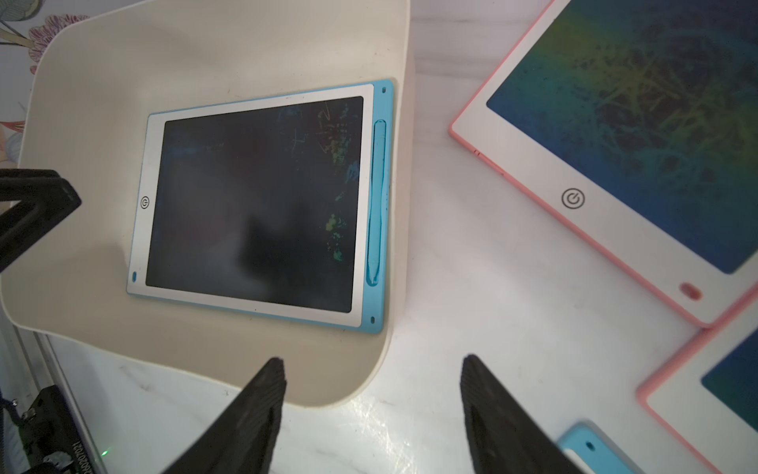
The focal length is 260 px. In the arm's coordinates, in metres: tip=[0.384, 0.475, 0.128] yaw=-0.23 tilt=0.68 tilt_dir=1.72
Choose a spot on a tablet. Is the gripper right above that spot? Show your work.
Tablet: pixel (254, 205)
Where the gripper would land: (413, 324)
Offset right in the picture ≈ -0.137 m
Offset up in the picture ≈ 0.089 m
Picture right, in the arm's axes = (cos(yaw), sin(yaw)) = (cos(-0.23), sin(-0.23)) = (0.974, -0.228)
Picture up, in the arm's axes = (-sin(yaw), cos(yaw)) = (0.228, 0.974)
Move = offset right × picture right + offset up × picture up = -0.137 × (0.974, -0.228) + 0.089 × (0.228, 0.974) = (-0.113, 0.118) m
Target = tip + move = (0.384, 0.475) + (-0.113, 0.118) = (0.271, 0.593) m
Length of the move = √((-0.113)² + 0.118²) = 0.163 m
Lined up (within 0.02 m)? 0.163 ≥ 0.02, so no
